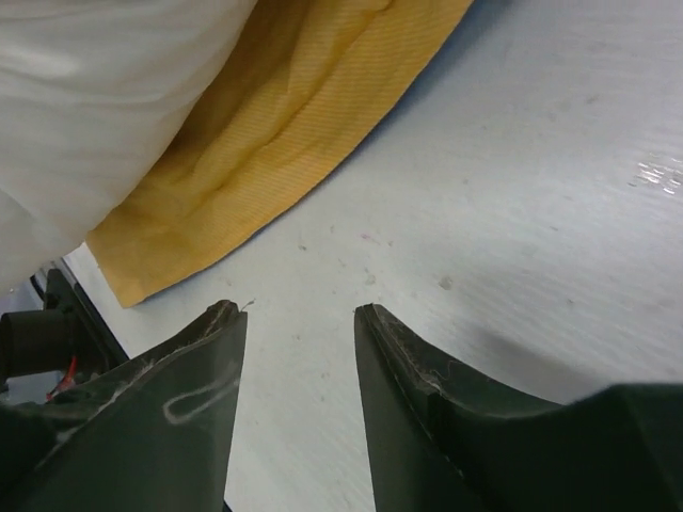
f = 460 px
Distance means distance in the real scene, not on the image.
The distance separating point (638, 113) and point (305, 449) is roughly 19.9 cm.
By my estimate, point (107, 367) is 39.6 cm from the camera.
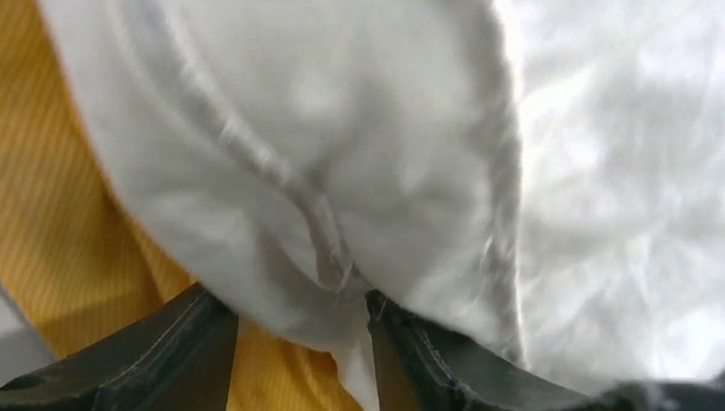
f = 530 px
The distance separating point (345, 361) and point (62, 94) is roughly 10.0 cm.
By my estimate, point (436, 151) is 11.9 cm from the camera.
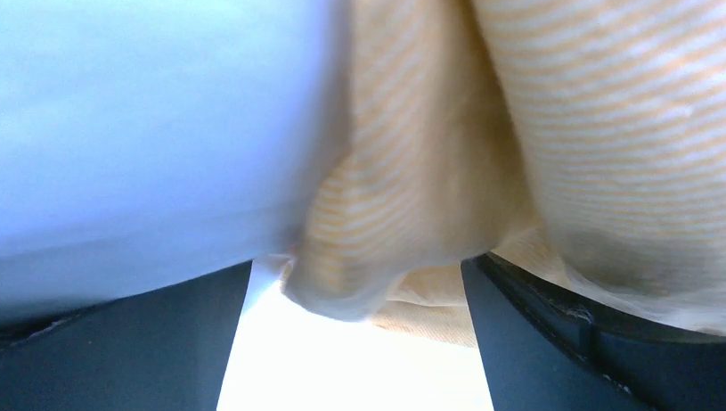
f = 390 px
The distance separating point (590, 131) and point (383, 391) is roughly 26.5 cm.
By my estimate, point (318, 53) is 6.7 cm from the camera.
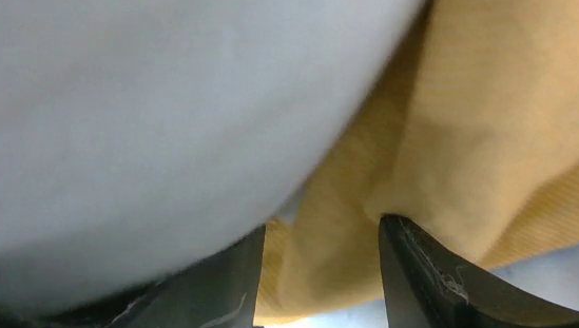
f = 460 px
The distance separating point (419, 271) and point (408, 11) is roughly 5.6 cm.
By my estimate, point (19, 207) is 7.2 cm from the camera.
